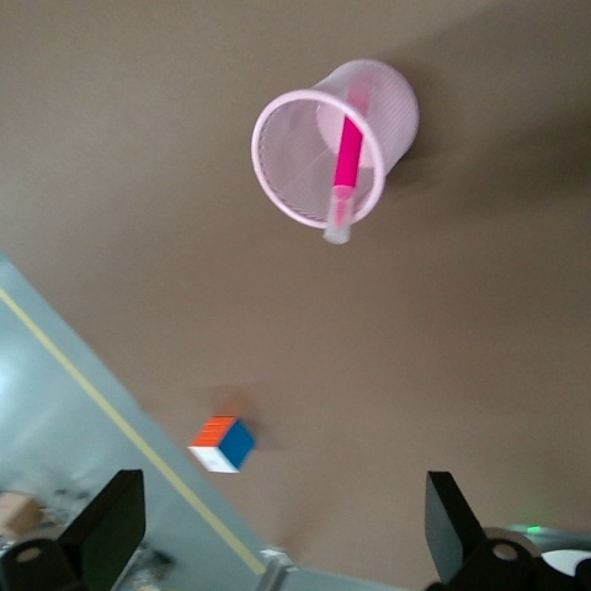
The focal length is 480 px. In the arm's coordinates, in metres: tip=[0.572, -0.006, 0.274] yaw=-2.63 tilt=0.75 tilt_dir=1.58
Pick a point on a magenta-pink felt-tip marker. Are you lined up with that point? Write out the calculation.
Magenta-pink felt-tip marker: pixel (345, 172)
Going straight down, the gripper lands at: (451, 158)
Offset right in the image ~ -0.047 m
Offset up in the image ~ 0.024 m (measured in the arm's xy plane; from this camera angle, the point appears below the landing spot)
Image right, in the arm's axes = (cos(yaw), sin(yaw)) = (cos(-2.63), sin(-2.63)) = (-0.872, -0.490)
Image up, in the arm's axes = (-sin(yaw), cos(yaw)) = (0.490, -0.872)
Move = offset right * image right + offset up * image up = -0.047 * (-0.872, -0.490) + 0.024 * (0.490, -0.872) = (0.053, 0.002) m
Target = tip + move = (0.572, -0.006) + (0.053, 0.002) = (0.625, -0.004) m
Distance to move = sqrt(0.053**2 + 0.002**2) = 0.053 m
Lined up (within 0.02 m)? 0.053 >= 0.02, so no
